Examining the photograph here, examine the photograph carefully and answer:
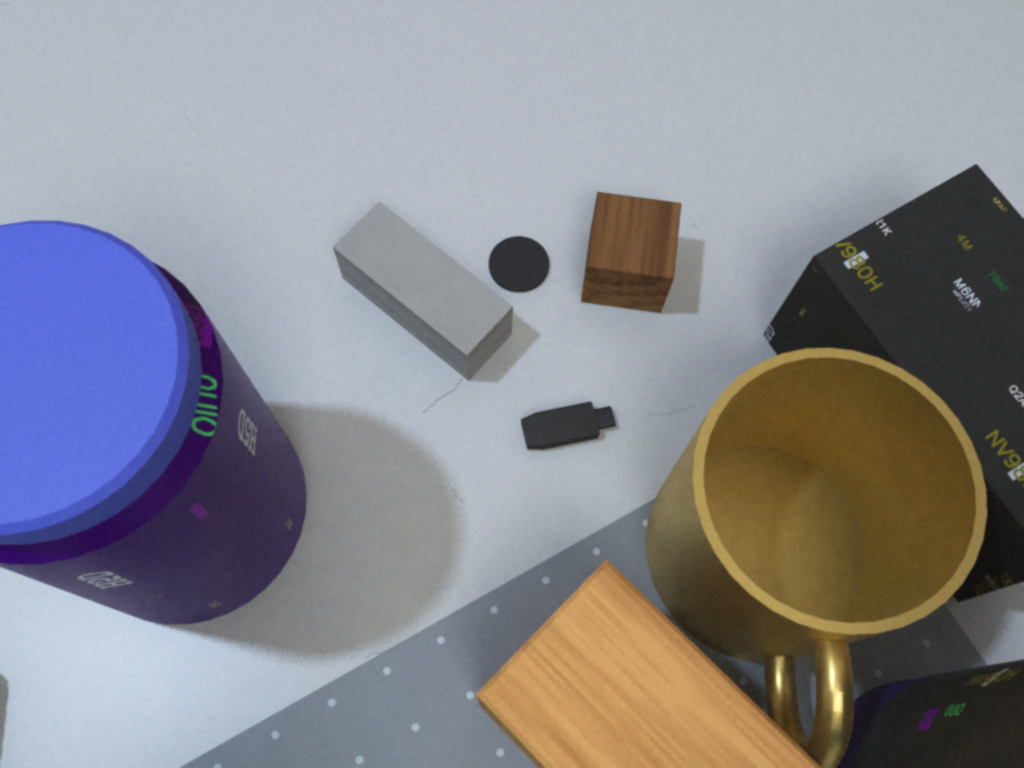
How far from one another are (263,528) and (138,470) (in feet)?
0.306

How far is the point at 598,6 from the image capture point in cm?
45.4

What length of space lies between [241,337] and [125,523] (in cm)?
16.5

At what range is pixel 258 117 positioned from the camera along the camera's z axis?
43.2 centimetres

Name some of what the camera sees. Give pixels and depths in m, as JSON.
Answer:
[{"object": "block", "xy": [424, 290], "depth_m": 0.376}, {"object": "mug", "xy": [816, 523], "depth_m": 0.372}]

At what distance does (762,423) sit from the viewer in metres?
0.356

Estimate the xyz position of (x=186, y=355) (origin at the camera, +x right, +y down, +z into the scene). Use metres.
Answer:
(-0.076, -0.007, 0.239)

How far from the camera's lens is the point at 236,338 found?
39.8 centimetres

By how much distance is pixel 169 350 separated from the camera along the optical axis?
0.237 metres

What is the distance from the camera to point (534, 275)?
40.7 centimetres

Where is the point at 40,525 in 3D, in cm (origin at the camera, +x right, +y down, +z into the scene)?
(-10.4, 3.1, 22.5)

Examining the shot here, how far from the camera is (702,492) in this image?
0.283 m

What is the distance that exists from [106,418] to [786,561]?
241 mm

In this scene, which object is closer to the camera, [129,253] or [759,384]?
[129,253]

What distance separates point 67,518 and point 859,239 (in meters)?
0.254

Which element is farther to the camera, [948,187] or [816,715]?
[948,187]

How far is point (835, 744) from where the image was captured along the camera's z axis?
278 mm

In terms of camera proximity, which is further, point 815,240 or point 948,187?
point 815,240
